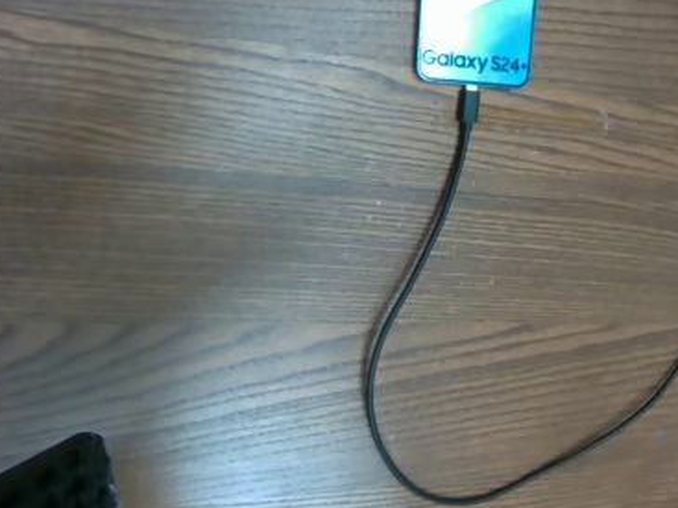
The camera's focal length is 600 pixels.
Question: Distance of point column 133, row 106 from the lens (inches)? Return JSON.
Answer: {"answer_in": 13.3}

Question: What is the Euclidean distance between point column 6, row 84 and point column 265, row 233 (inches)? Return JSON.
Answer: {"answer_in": 6.0}

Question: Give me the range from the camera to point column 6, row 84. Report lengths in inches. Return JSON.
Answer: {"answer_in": 12.7}

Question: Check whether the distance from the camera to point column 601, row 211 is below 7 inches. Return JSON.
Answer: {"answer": false}

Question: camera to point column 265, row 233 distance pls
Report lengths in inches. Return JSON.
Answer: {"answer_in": 14.4}

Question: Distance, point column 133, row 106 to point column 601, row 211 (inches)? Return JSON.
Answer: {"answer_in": 12.2}

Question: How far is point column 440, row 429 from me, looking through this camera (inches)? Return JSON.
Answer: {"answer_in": 16.6}

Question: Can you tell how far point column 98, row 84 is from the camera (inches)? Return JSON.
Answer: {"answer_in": 13.0}

